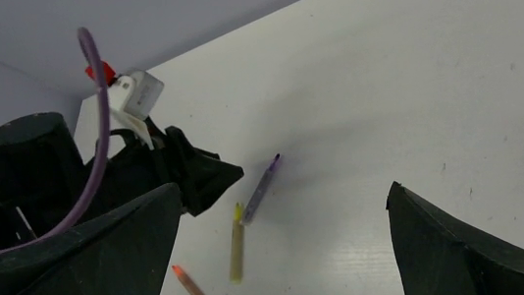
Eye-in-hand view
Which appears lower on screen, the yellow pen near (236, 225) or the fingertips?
the yellow pen near (236, 225)
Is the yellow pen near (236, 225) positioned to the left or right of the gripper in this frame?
left
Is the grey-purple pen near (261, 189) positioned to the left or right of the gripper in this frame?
left
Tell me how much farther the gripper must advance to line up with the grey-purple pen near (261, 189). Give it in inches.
8.1
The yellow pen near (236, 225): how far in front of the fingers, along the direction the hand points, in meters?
0.170
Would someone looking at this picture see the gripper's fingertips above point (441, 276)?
yes
